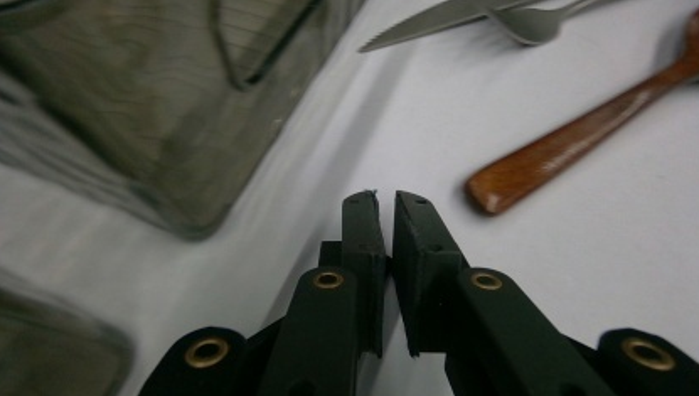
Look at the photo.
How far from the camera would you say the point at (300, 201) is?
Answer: around 4.8 in
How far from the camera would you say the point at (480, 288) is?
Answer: around 2.5 in
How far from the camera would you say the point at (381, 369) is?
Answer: around 3.9 in
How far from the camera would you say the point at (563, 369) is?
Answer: around 1.8 in
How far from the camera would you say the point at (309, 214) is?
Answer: around 4.7 in
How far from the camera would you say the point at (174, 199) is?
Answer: around 3.7 in
